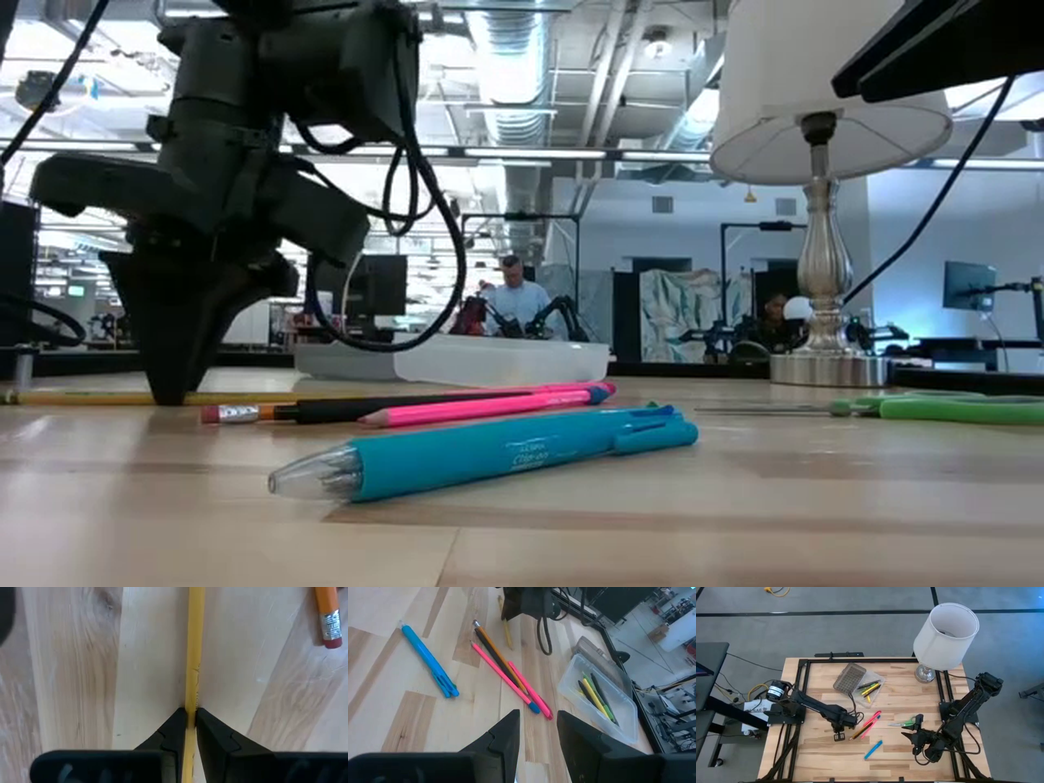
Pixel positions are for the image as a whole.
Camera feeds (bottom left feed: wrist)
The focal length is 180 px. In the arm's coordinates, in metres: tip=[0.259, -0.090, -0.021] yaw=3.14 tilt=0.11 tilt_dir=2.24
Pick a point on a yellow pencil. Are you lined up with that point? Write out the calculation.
Yellow pencil: pixel (194, 647)
Spot straight below the gripper: (191, 717)
Error right in the picture: about -0.001 m
Error up in the picture: about 0.046 m
Picture right, in the arm's axes = (cos(yaw), sin(yaw)) = (cos(3.14), sin(3.14)) = (-1.000, 0.002)
Picture up, in the arm's axes = (-sin(yaw), cos(yaw)) = (-0.002, -1.000)
Move = error right * picture right + error up * picture up = -0.001 * (-1.000, 0.002) + 0.046 * (-0.002, -1.000) = (0.001, -0.046) m
Target = tip + move = (0.259, -0.090) + (0.001, -0.046) = (0.260, -0.136) m
Distance to move = sqrt(0.001^2 + (-0.046)^2) = 0.046 m
Lined up (within 0.02 m)? 0.046 >= 0.02, so no
